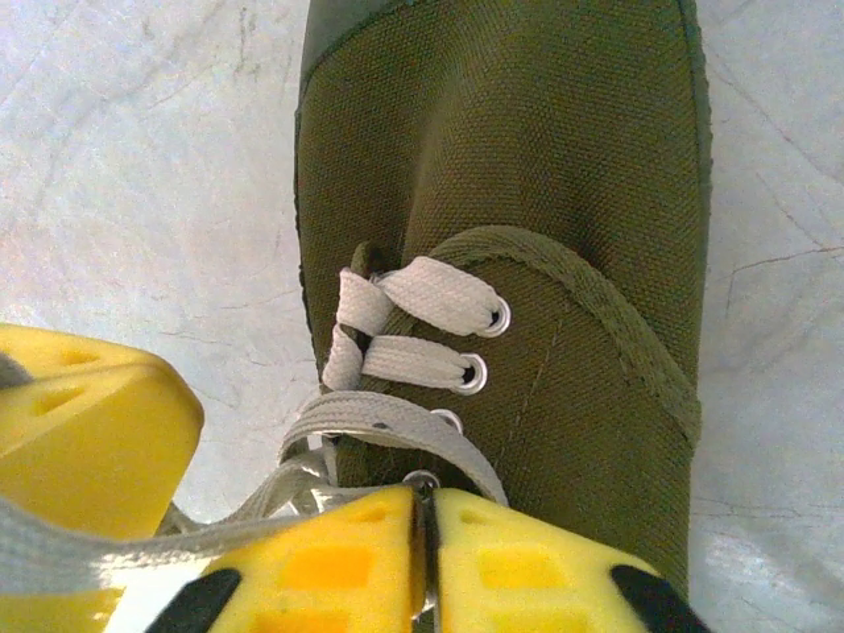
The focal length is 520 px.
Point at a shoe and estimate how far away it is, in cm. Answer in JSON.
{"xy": [503, 154], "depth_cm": 9.5}
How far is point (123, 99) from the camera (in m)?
0.23
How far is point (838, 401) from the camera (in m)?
0.11
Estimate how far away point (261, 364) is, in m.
0.20
